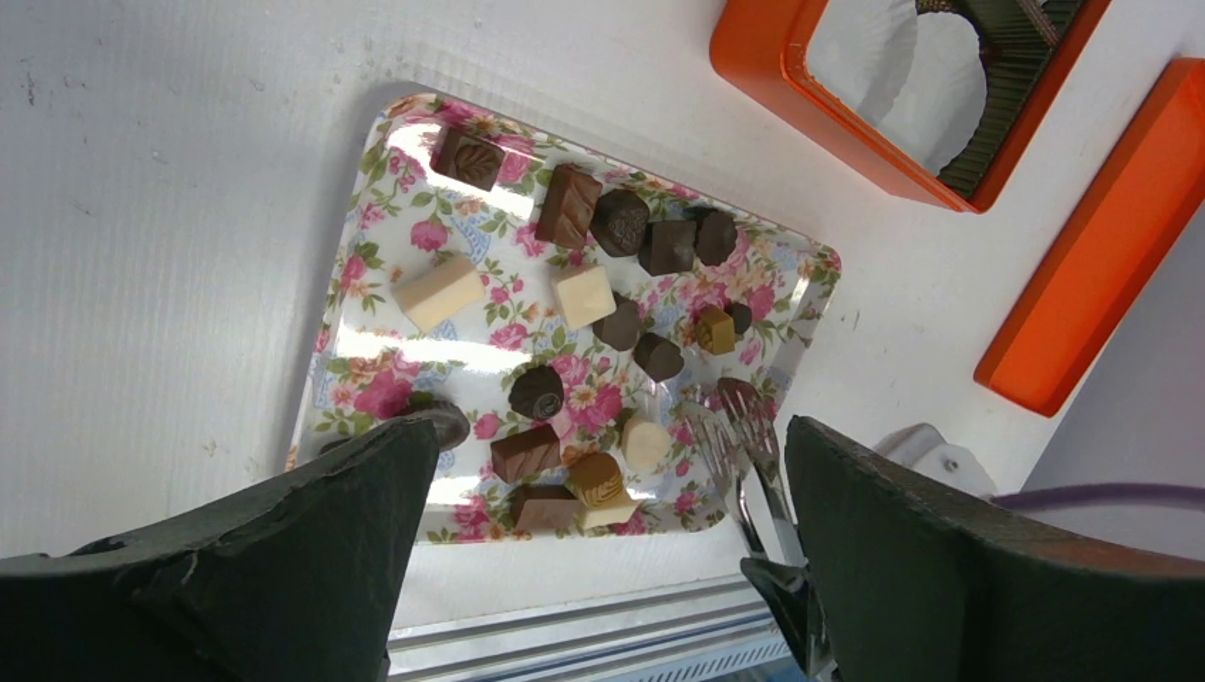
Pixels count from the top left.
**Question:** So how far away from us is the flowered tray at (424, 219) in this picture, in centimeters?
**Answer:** 26.6 centimeters

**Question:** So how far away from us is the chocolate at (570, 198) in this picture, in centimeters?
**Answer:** 28.1 centimeters

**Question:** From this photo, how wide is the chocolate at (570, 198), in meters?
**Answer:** 0.024 meters

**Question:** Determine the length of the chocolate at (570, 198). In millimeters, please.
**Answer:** 35 millimeters

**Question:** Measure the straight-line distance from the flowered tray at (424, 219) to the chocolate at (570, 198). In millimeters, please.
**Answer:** 65 millimeters

